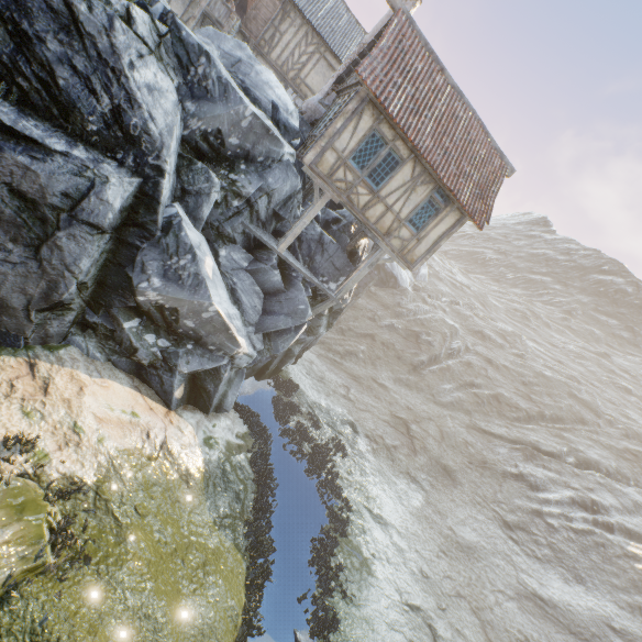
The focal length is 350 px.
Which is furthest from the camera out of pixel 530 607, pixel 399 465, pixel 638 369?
pixel 638 369

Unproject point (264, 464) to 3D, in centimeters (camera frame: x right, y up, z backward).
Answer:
(-228, -573, -1395)

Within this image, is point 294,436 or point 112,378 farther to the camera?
point 294,436

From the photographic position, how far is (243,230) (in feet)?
44.7

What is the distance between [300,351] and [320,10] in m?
19.9

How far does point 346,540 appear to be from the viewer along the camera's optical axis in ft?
47.6

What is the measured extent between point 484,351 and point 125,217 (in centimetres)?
4116

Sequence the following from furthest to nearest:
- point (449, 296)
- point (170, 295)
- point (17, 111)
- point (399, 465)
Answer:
point (449, 296) > point (399, 465) > point (170, 295) > point (17, 111)

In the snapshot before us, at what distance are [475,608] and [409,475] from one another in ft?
22.8

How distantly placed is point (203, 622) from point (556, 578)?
2052 centimetres

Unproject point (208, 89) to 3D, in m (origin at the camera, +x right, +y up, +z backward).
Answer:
(-3.07, 6.27, -9.54)

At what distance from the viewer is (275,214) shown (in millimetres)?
14367

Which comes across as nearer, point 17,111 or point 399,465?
point 17,111

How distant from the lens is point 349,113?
1192 cm

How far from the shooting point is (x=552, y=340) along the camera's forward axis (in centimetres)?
6361

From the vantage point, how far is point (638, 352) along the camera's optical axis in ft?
258

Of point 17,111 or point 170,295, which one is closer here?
point 17,111

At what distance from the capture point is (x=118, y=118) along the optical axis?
25.8 ft

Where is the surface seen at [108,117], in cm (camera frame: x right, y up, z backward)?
(-473, 453, -776)

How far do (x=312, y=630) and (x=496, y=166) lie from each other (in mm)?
18101

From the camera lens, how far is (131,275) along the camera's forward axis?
9474 mm

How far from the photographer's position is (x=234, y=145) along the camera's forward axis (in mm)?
11267

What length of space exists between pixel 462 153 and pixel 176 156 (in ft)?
34.8
